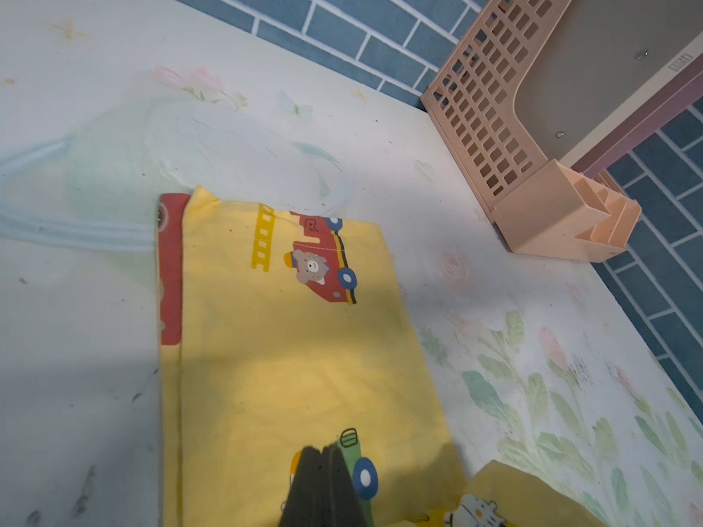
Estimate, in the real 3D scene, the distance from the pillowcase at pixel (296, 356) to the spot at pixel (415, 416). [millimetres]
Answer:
92
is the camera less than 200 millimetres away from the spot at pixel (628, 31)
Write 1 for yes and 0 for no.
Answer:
0
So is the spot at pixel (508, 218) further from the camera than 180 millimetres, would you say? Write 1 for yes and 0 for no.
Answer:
1
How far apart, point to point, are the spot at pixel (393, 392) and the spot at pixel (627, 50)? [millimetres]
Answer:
419
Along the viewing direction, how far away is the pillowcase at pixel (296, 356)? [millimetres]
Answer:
174
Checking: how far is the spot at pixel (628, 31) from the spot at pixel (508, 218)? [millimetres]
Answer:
202
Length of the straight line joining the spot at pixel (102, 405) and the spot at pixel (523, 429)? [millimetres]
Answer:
304
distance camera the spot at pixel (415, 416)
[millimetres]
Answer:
200
